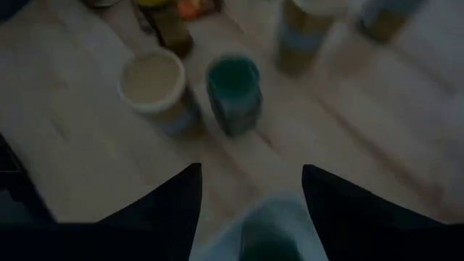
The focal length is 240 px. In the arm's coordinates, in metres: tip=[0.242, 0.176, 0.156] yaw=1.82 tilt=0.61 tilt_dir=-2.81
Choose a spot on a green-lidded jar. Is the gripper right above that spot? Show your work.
Green-lidded jar: pixel (233, 75)
Going straight down, the gripper lands at: (251, 183)
Offset right in the picture: about -0.016 m
Offset up in the picture: about 0.084 m
Picture right, in the arm's axes = (cos(yaw), sin(yaw)) = (cos(1.82), sin(1.82)) = (-0.247, 0.969)
Picture up, in the arm's axes = (-sin(yaw), cos(yaw)) = (-0.969, -0.247)
Move = offset right * picture right + offset up * picture up = -0.016 * (-0.247, 0.969) + 0.084 * (-0.969, -0.247) = (-0.077, -0.036) m
New position = tip + move = (0.242, 0.176) + (-0.077, -0.036) = (0.165, 0.140) m
Distance to move = sqrt((-0.077)^2 + (-0.036)^2) = 0.085 m
Lined up (within 0.02 m)? 0.085 >= 0.02, so no
